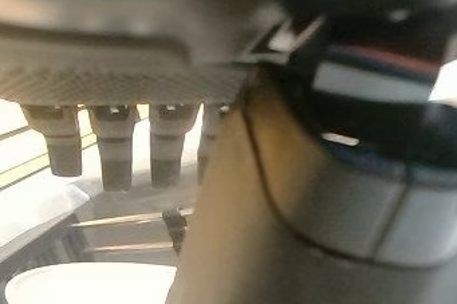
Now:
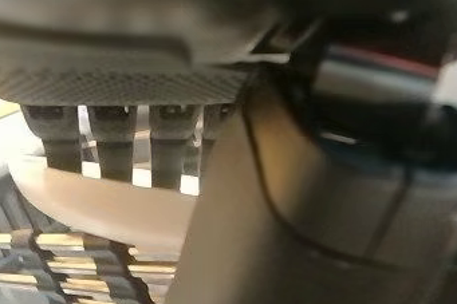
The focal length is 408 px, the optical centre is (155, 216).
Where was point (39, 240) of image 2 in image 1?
out of view
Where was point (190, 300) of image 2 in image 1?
on the gripper
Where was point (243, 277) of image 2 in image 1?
on the gripper
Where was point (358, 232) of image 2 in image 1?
on the gripper
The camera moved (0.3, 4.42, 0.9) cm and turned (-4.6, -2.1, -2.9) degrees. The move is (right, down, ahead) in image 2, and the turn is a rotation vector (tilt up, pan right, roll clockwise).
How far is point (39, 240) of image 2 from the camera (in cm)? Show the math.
In image 1: out of view, so can't triangulate
Estimated depth ~ 21.6 cm
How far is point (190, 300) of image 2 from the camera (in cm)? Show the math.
In image 1: it moves with the camera, so can't triangulate
Estimated depth ~ 7.0 cm
